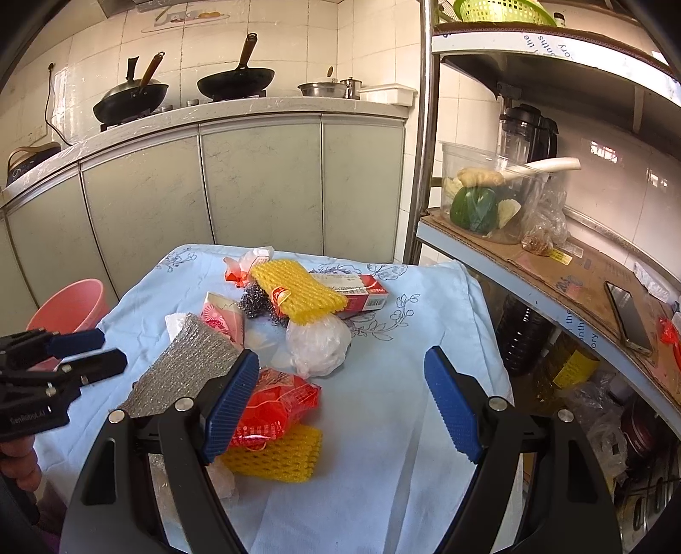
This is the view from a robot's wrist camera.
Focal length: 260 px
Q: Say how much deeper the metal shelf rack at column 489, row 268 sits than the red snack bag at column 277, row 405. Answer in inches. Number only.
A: 10.0
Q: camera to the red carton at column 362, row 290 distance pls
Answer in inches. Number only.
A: 11.3
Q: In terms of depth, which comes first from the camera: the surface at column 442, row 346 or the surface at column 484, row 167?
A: surface at column 442, row 346
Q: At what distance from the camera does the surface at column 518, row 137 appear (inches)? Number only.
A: 17.5
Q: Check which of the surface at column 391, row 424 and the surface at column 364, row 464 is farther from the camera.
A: surface at column 391, row 424
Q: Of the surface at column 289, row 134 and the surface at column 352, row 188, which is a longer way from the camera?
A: surface at column 352, row 188
